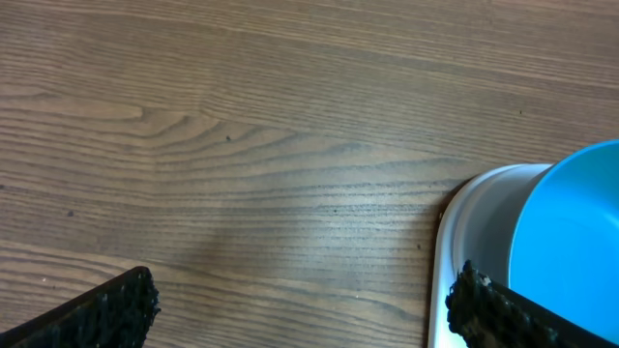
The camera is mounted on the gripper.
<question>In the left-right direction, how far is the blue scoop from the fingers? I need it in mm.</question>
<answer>Right by 174 millimetres</answer>
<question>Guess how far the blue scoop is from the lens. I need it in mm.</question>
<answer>About 212 millimetres</answer>
